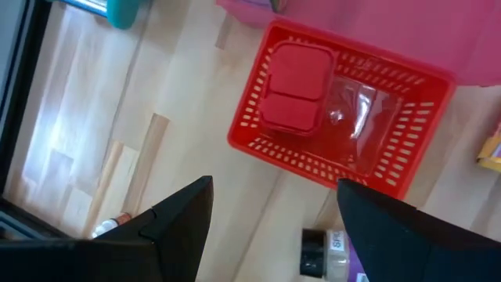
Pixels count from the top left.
left/right shift for the spice jar at [325, 252] (inches) = right: 2.2
the red basket at [391, 149] left or right of hand = right
left/right shift for the red box at [293, 88] (inches) = right: 0.8
